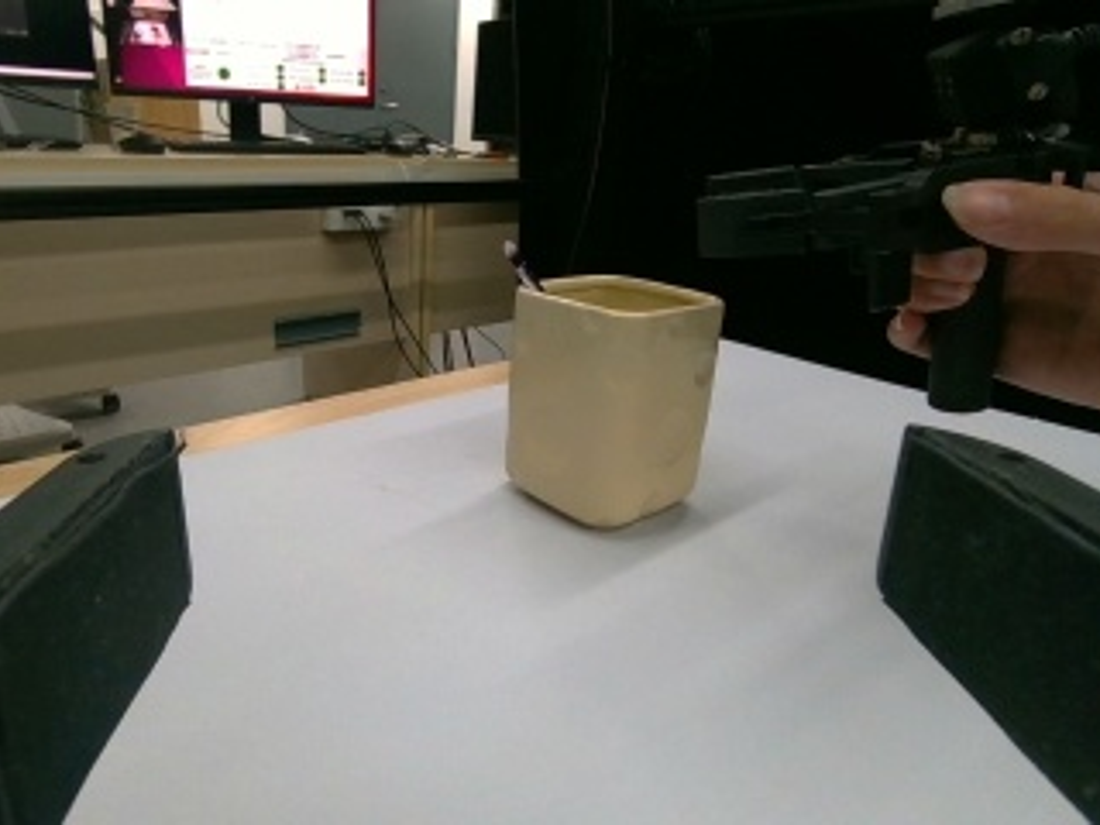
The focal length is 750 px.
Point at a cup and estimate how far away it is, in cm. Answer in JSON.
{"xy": [613, 403], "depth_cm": 33.5}
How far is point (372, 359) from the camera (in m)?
1.82
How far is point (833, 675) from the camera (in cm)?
27.1
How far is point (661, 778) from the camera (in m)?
0.23
